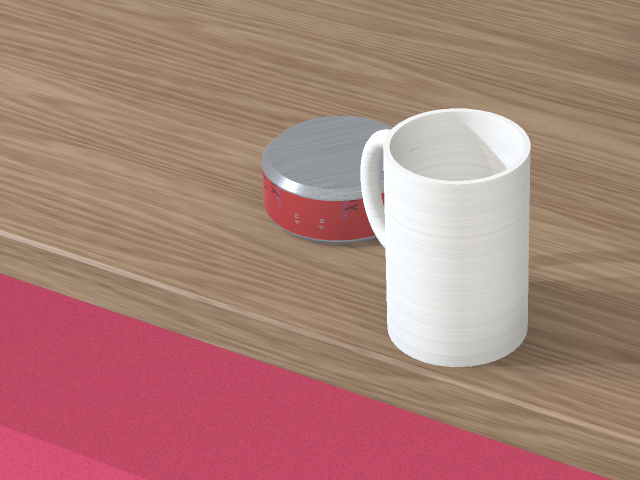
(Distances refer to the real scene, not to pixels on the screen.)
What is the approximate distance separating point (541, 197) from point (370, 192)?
0.130 m

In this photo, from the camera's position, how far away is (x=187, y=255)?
1.311 m

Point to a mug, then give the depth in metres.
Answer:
(452, 233), 1.175 metres

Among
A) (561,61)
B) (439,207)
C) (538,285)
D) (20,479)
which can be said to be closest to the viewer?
(439,207)

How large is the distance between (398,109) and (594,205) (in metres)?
0.152

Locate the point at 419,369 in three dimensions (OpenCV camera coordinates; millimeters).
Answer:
(50, 65, 1219)

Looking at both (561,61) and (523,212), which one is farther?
(561,61)

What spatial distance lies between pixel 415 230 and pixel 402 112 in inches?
10.15

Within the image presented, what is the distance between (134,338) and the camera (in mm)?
2699

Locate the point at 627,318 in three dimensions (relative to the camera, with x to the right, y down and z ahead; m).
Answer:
(0.157, 0.040, 1.248)

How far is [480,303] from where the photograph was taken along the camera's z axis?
1.198 m

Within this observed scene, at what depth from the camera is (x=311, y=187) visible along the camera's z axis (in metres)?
1.299

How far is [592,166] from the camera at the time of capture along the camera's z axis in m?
1.373

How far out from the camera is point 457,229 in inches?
46.18

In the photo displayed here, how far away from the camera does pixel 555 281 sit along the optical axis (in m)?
1.278

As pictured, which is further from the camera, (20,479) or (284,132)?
(20,479)

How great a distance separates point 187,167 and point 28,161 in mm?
92

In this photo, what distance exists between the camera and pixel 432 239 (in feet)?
3.869
